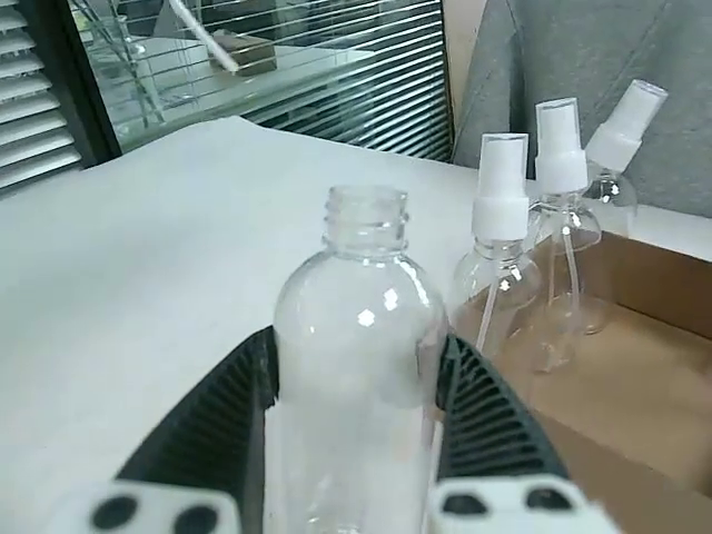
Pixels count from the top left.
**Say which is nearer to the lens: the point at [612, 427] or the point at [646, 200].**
the point at [612, 427]

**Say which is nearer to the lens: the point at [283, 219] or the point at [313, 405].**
the point at [313, 405]

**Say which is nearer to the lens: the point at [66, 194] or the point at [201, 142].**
the point at [66, 194]

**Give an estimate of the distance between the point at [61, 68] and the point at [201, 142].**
approx. 183 mm

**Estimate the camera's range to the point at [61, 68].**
approx. 611 mm

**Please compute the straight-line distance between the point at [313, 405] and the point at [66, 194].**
approx. 589 mm

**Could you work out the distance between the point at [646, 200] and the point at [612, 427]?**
approx. 238 mm

